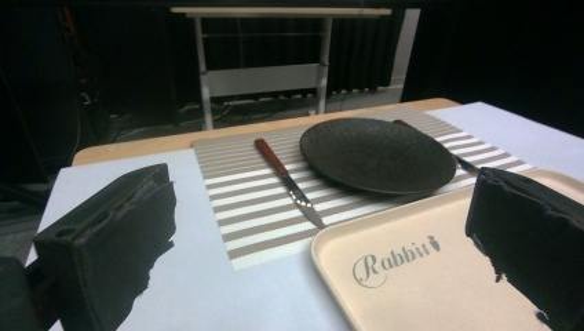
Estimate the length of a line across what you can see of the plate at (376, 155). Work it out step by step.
Actual span ≈ 20.1 cm
Edges: (301, 143), (455, 169)
Span in pixels = sqrt((455 - 301)^2 + (169 - 143)^2) = 156 px
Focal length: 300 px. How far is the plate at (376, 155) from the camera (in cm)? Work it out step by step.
Depth = focal length * actual span / span in pixels = 300 * 20.1 / 156 = 38.7 cm
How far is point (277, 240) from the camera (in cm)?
29.1
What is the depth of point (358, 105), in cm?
244.0
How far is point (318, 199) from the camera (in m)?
0.349
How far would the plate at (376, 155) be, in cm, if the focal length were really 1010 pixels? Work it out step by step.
Depth = focal length * actual span / span in pixels = 1010 * 20.1 / 156 = 130.1 cm
